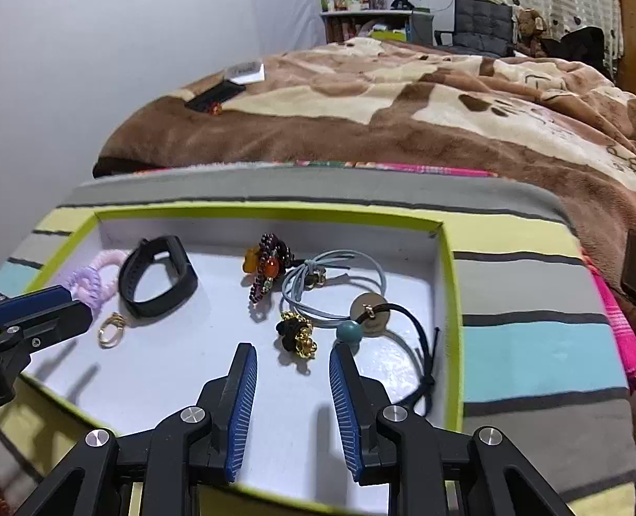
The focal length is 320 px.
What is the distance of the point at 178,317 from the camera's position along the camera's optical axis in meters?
0.179

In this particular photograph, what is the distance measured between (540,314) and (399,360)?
0.093 metres

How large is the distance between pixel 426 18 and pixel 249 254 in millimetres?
2495

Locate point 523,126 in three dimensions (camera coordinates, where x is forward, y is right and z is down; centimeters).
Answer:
(49.0, 40.3, -25.9)

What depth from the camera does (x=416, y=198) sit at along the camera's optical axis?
0.803ft

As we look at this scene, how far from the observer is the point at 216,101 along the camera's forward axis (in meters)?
0.717

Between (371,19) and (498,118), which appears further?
(371,19)

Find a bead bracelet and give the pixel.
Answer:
(270, 263)

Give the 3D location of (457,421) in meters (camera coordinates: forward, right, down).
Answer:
(0.096, 0.051, 0.057)

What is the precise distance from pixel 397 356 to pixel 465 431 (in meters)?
0.052

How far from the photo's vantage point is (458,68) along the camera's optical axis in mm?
826

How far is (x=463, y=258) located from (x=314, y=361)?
118 mm

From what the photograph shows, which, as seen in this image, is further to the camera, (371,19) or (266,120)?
(371,19)

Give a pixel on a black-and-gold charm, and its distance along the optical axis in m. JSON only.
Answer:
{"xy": [297, 334], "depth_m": 0.151}

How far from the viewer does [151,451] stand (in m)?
0.057

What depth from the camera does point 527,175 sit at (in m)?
0.385

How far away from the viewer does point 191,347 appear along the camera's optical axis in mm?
163

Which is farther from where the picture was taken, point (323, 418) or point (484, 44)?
point (484, 44)

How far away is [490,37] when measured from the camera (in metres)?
1.550
